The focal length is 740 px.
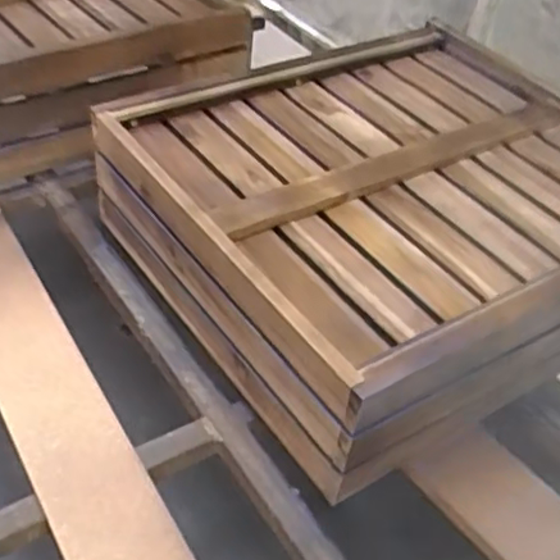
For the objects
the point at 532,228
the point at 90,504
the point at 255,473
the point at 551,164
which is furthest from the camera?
the point at 551,164

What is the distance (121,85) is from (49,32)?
0.160 meters

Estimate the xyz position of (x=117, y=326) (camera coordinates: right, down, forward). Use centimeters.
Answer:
(-29.0, 8.3, 131.5)

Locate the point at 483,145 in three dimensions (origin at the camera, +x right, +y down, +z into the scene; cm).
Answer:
(25.7, -16.9, 96.3)

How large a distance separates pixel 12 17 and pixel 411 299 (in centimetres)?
82.8

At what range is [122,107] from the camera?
978mm

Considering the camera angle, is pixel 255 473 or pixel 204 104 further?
pixel 204 104

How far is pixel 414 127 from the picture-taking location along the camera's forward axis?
37.76 inches

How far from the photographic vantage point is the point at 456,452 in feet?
2.472

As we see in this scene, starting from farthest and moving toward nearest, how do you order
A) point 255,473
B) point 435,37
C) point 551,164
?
point 435,37 → point 551,164 → point 255,473

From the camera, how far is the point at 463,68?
1.143 m

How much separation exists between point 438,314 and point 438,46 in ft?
2.033

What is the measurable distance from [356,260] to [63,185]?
22.45 inches

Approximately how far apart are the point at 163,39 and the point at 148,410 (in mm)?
611

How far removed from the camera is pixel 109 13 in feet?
4.033

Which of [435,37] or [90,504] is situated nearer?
[90,504]

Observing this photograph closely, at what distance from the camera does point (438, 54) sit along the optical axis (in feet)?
3.856

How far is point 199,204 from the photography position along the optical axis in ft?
2.675

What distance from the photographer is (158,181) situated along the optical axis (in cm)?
84.3

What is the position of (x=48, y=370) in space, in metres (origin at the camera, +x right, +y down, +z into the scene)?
(-0.265, 0.104, 0.839)

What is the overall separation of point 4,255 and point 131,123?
24.4 cm

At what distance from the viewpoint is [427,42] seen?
118.7 centimetres

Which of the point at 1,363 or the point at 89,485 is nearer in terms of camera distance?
the point at 89,485
